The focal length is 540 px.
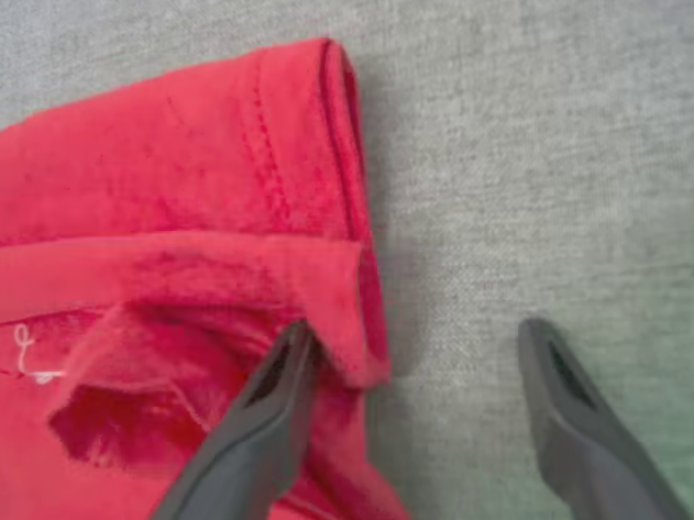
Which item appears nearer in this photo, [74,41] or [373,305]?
[373,305]

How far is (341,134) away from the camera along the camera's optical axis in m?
0.111

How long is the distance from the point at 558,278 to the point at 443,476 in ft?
0.148

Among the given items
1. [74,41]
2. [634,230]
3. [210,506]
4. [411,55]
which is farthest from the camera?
[74,41]

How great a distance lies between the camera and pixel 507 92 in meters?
0.104

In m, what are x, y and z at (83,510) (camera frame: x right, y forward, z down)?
(-0.072, 0.149, 0.069)

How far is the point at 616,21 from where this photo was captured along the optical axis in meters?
0.096

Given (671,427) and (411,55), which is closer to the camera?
(671,427)

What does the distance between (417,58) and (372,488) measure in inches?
3.49

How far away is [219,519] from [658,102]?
0.318 feet

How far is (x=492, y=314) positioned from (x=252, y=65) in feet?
0.228

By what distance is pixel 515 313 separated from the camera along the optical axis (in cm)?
9.9

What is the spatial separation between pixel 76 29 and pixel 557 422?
167mm

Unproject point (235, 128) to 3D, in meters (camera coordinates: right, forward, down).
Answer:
(-0.023, 0.118, -0.027)

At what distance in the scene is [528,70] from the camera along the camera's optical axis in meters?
0.103

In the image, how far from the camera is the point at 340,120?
11.0 cm

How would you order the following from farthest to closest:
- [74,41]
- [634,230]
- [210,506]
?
1. [74,41]
2. [634,230]
3. [210,506]

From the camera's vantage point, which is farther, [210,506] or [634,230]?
[634,230]

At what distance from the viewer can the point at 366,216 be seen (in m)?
0.110

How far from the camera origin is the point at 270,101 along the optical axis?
113 mm

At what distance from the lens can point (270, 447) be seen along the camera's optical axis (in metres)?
0.082

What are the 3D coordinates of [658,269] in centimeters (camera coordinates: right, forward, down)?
(5.4, 8.8, 0.1)

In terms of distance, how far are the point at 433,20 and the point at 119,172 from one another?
0.080 meters
